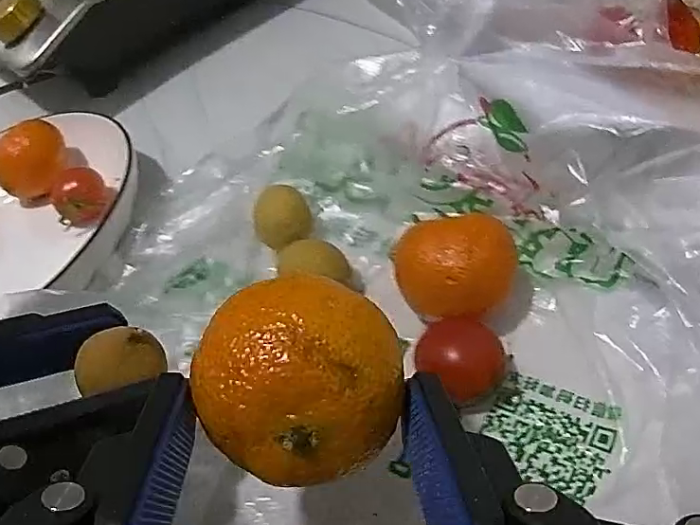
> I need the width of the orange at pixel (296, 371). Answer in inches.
I'd say 1.7 inches.
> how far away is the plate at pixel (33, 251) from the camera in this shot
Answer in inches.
Maybe 10.8 inches.
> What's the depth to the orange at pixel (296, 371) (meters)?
It's about 0.105 meters away.
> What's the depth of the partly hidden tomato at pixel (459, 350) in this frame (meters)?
Its depth is about 0.164 meters.
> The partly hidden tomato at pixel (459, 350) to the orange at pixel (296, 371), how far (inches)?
Approximately 3.0 inches.
